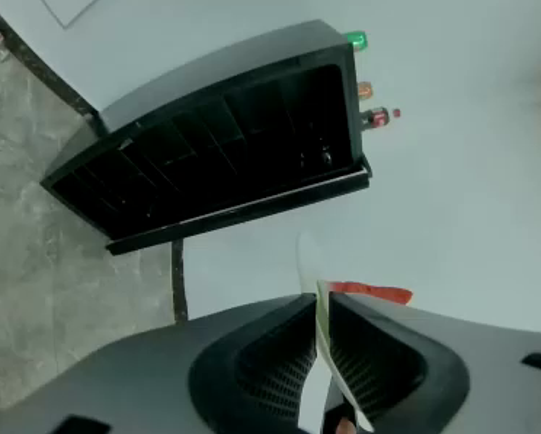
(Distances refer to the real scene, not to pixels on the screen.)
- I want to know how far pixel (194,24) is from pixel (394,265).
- Measured point to point, pixel (194,24) and pixel (394,265) are 117.7 centimeters apart.
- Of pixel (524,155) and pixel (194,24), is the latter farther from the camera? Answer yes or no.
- no
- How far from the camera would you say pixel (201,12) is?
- Looking through the camera, pixel (201,12) is about 50.4 centimeters away.
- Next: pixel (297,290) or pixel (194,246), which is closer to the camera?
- Measured from the camera, the closer of pixel (297,290) and pixel (194,246) is pixel (297,290).
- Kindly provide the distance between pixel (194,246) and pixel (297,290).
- From pixel (194,246) to pixel (297,290) it is 60.9 centimeters.
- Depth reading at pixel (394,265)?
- In camera coordinates, pixel (394,265) has a depth of 85.4 centimeters.
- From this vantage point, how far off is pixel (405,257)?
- The image puts pixel (405,257) at a depth of 84.5 centimeters.
